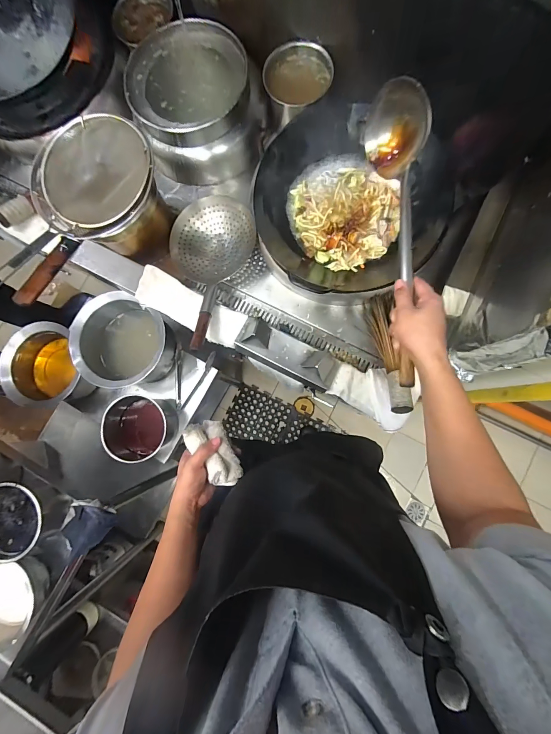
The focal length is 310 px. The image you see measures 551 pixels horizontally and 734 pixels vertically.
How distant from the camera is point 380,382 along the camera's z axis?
28.49 inches

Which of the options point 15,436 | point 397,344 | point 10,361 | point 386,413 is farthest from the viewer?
point 15,436

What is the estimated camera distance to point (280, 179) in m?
0.712

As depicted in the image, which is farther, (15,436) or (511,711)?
(15,436)

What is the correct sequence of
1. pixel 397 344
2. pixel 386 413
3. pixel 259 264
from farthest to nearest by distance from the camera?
pixel 259 264, pixel 386 413, pixel 397 344

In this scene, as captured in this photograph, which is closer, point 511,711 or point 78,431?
point 511,711

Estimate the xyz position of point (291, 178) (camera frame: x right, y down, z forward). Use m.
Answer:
(0.037, -0.449, 0.735)

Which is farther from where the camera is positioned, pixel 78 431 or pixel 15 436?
pixel 15 436

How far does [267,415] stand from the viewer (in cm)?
151.7

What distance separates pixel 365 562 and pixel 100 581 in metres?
1.109

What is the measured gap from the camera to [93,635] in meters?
0.911

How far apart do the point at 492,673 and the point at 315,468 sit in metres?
0.243

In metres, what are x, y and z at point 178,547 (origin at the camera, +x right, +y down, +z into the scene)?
(-0.154, 0.285, 0.487)

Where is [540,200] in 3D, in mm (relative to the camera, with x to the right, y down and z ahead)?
(498, -313, 580)

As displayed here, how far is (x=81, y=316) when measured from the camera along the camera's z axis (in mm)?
889

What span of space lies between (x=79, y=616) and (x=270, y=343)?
929mm

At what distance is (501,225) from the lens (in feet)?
2.389

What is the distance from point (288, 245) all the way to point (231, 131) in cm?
33.4

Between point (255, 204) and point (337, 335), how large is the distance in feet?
1.234

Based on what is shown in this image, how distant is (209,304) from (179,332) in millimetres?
315

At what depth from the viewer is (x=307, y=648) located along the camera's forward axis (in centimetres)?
20.0

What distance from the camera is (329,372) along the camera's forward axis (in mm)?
725

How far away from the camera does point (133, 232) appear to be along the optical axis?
27.99 inches
